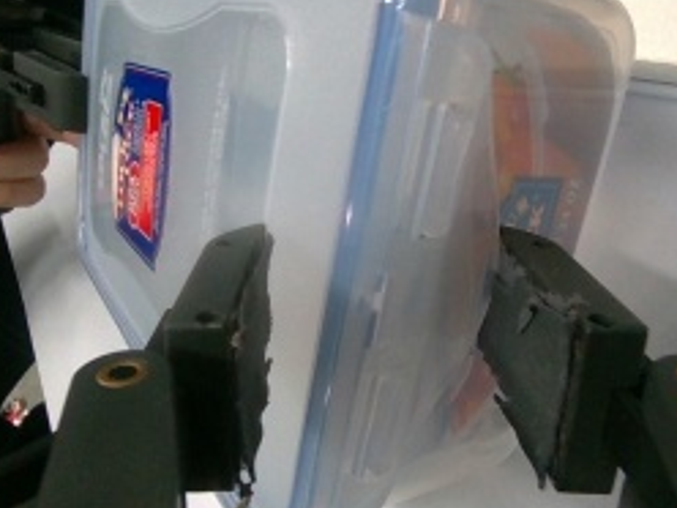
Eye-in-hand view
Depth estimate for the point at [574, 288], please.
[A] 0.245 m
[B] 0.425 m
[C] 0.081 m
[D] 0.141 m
[C] 0.081 m

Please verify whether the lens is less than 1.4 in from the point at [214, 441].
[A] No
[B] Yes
[A] No

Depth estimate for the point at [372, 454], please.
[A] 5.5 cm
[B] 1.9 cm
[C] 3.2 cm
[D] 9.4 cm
[D] 9.4 cm

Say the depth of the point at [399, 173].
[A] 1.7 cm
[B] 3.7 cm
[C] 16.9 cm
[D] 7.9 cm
[D] 7.9 cm

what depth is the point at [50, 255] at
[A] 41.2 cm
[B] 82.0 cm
[A] 41.2 cm

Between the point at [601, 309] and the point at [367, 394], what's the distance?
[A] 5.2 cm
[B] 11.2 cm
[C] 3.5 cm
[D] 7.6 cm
[C] 3.5 cm

